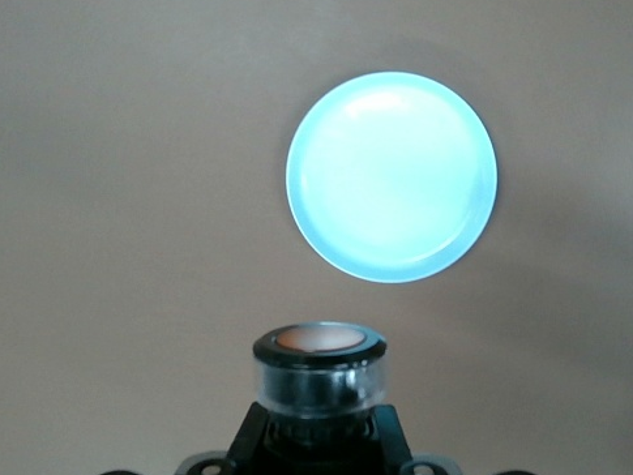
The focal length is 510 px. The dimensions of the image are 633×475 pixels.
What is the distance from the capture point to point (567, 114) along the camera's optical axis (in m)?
0.424

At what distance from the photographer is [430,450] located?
1.700ft

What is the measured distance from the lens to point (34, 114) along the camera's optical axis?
20.35 inches

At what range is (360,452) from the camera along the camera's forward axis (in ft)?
0.411

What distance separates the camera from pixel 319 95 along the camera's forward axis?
0.462m

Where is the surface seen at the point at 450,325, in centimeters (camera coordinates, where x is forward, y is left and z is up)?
(48.4, -13.2, -8.6)

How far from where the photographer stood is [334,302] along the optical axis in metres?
0.502

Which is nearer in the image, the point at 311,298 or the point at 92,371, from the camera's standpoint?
the point at 311,298

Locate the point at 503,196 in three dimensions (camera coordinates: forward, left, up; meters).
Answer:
(0.449, -0.169, 0.037)

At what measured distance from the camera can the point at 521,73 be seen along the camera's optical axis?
424mm

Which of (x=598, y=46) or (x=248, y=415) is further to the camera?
(x=598, y=46)

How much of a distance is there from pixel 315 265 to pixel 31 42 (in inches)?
13.35

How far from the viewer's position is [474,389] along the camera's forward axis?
49.4cm

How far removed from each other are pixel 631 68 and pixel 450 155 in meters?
0.164

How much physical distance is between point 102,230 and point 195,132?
144mm

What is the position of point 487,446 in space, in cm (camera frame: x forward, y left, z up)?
(50.5, -17.8, -21.9)

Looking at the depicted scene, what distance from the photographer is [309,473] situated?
4.81 inches

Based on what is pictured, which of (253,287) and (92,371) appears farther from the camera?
(92,371)

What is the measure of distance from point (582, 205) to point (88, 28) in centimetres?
48.0

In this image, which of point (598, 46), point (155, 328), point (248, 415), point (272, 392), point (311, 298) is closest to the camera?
point (272, 392)

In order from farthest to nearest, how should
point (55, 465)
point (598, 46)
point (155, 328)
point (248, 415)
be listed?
point (55, 465) > point (155, 328) > point (598, 46) > point (248, 415)

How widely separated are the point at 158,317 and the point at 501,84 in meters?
0.407

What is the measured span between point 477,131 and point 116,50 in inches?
13.27
